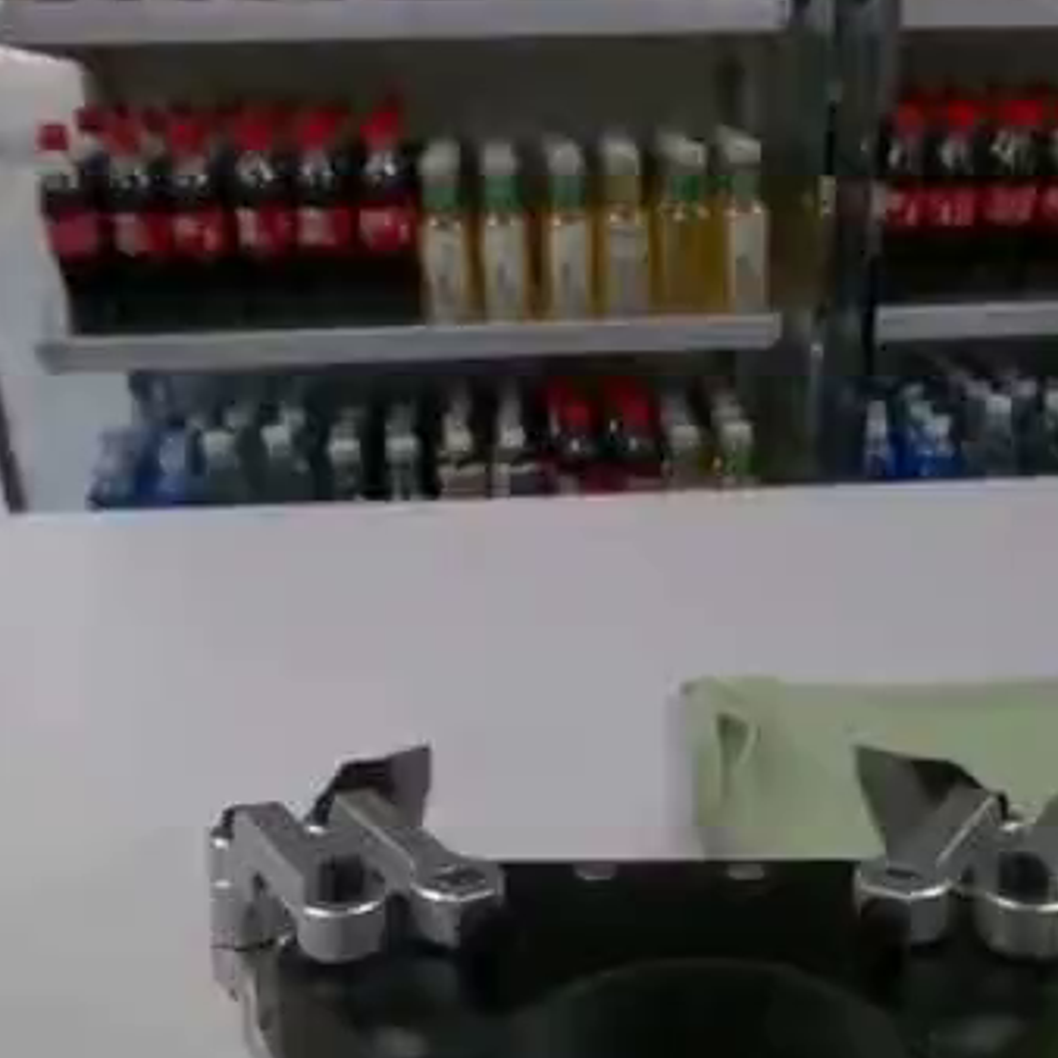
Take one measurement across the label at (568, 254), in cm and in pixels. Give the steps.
Actual size ≈ 11.5 cm
Endpoints: (568, 220), (568, 317)
Size in pixels = 317 - 220 = 97 px
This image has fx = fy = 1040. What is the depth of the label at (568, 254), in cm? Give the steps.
Depth = focal length × actual size / size in pixels = 1040 × 11.5 / 97 = 123.3 cm
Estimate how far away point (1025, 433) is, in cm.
137.9
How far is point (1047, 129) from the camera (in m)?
1.274
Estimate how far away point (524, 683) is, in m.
0.415
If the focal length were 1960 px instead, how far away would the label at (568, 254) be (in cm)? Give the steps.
Depth = focal length × actual size / size in pixels = 1960 × 11.5 / 97 = 232.4 cm
